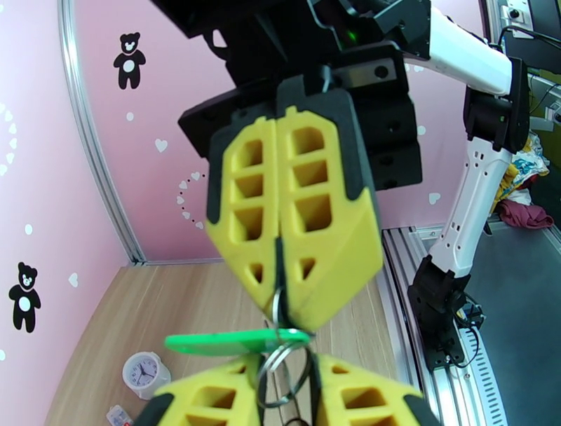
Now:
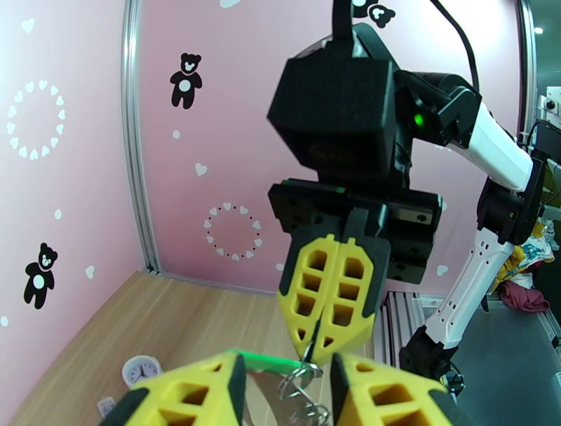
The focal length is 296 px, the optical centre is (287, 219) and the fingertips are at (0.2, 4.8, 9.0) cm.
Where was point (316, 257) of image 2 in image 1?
[249, 153]
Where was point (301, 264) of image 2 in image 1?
[229, 170]
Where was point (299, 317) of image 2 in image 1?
[245, 245]
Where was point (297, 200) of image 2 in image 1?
[214, 113]
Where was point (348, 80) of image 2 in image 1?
out of view
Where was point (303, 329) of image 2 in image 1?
[258, 263]
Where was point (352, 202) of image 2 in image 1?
[279, 79]
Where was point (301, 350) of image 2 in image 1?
[263, 300]
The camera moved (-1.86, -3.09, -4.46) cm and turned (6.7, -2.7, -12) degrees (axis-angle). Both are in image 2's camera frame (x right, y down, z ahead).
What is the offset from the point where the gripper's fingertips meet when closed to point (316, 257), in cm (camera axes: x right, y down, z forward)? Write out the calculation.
Same point in image 1: (249, 153)
Lens distortion: small
Corrected for the turn = (249, 153) rotated by (-6.7, 2.7, 12) degrees = (274, 184)
Shift in y = 184 - 257 = -73 px
Pixels from centre = 184 - 219 = -35 px
Depth = (focal length · move down - pixels from centre · move ahead) / shift = (296 · (-3.09) - (-35) · (-4.46)) / (-73) = (-914.64 - 156.1) / (-73) = -1070.74 / (-73) = 14.7 cm
Right of the camera = (x - centre x) · depth / focal length = (316 - 287) · 14.7 / 296 = 1.4 cm
Down from the camera = (y - centre y) · depth / focal length = (257 - 219) · 14.7 / 296 = 1.9 cm
From the fingertips = (right, down, depth) - fingertips = (1.4, 1.9, 14.7) - (0.2, 4.8, 9.0) = (1.2, -2.9, 5.7) cm
Between the fingers? no
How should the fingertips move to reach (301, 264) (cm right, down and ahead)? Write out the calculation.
Same point in image 1: (229, 170)
Lens distortion: small
Corrected for the turn = (229, 170) rotated by (-6.7, 2.7, 12) degrees = (252, 196)
Shift in y = 196 - 264 = -68 px
Pixels from centre = 196 - 219 = -23 px
Depth = (focal length · move down - pixels from centre · move ahead) / shift = (296 · (-3.09) - (-23) · (-4.46)) / (-68) = (-914.64 - 102.58) / (-68) = -1017.22 / (-68) = 15.0 cm
Right of the camera = (x - centre x) · depth / focal length = (301 - 287) · 15.0 / 296 = 0.7 cm
Down from the camera = (y - centre y) · depth / focal length = (264 - 219) · 15.0 / 296 = 2.3 cm
From the fingertips = (right, down, depth) - fingertips = (0.7, 2.3, 15.0) - (0.2, 4.8, 9.0) = (0.5, -2.5, 6.0) cm
Between the fingers? no
